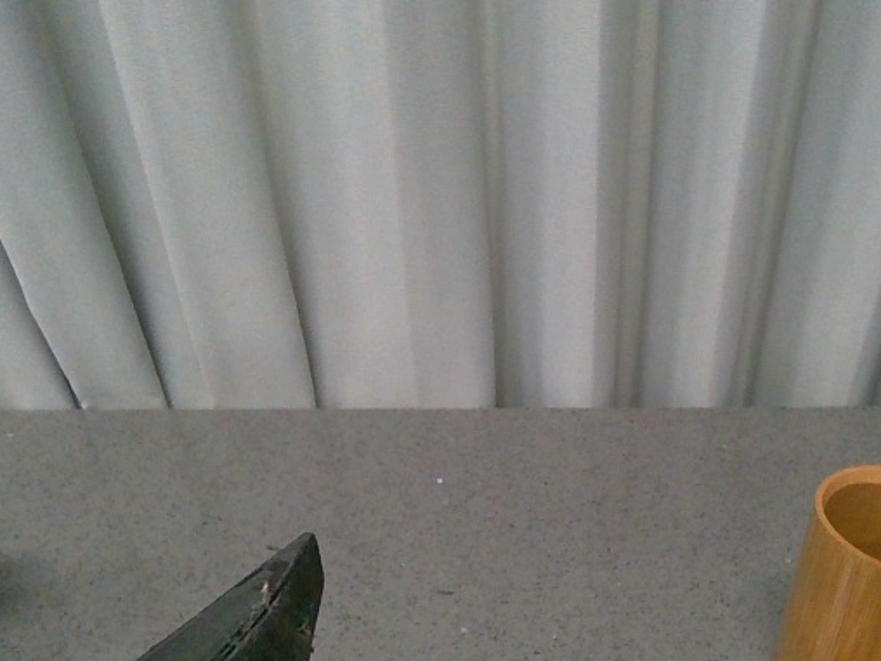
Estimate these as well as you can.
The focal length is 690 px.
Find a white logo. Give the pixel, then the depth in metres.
No white logo in view
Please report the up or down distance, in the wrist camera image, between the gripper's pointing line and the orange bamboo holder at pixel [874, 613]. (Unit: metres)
0.17 down
